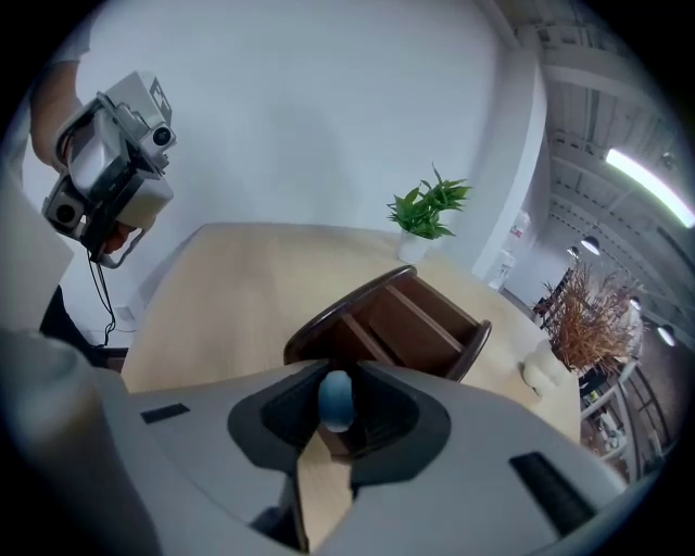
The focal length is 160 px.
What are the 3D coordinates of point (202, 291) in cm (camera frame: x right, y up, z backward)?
(-23.9, -2.2, -21.6)

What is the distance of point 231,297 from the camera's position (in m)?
0.227

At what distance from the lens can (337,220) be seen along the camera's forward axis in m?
0.644

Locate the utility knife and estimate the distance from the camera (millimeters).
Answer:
[336, 404], 85 millimeters

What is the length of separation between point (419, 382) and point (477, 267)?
1.208 metres

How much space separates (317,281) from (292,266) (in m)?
0.071

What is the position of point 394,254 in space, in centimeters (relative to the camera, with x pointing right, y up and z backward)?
(15.1, 7.6, -52.1)

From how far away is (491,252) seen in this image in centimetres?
90.6

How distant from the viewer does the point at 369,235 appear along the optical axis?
2.097 ft

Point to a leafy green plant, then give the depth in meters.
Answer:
[427, 213], 0.388 meters

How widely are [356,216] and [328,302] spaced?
0.496 meters

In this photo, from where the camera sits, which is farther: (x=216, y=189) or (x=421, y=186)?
(x=421, y=186)

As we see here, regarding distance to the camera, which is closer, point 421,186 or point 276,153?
point 276,153

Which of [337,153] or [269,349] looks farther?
[337,153]

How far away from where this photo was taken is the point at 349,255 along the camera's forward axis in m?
0.441

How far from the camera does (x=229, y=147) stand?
14.02 inches

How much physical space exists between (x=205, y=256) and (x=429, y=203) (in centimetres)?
55.0

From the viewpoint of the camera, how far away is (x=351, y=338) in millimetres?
129

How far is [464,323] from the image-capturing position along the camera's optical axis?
125 mm
